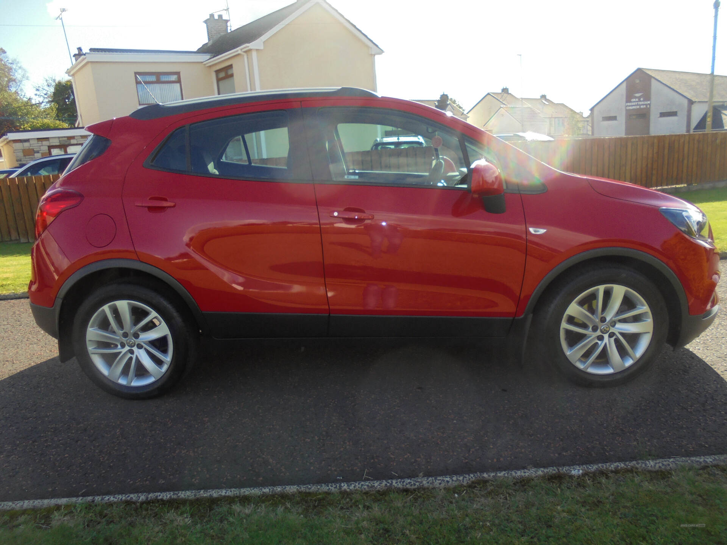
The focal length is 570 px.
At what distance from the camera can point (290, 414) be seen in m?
3.55

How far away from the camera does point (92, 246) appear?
355 cm

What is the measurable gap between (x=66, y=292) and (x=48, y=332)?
12.0 inches

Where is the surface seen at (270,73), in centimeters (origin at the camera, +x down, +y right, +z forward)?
(-801, -374, 2300)

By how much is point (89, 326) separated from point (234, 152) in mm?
1449

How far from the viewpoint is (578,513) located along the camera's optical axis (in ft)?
7.91

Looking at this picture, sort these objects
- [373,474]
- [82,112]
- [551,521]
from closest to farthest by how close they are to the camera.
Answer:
[551,521] → [373,474] → [82,112]

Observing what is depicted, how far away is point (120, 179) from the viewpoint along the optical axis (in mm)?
3582

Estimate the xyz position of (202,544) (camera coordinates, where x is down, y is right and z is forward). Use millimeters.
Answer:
(1109, -655, 2330)

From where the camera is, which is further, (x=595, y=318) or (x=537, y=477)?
(x=595, y=318)

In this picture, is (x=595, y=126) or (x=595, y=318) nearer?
(x=595, y=318)

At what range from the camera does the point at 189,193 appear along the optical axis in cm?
353

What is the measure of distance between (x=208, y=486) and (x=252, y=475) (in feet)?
0.71

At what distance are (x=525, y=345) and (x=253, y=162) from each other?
2.10 m

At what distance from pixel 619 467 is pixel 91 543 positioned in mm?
2386

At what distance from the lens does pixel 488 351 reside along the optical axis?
14.6 feet

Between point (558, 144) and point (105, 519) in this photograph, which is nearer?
point (105, 519)

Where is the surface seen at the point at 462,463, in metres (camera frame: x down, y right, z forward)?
(0.97, 0.50, 2.90)

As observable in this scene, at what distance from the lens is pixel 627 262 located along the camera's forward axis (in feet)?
11.7

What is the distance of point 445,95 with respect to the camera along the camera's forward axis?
4.32m

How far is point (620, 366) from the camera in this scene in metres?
3.63

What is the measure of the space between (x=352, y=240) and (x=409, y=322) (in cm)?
63

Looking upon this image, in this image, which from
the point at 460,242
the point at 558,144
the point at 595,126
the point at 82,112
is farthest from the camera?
the point at 595,126
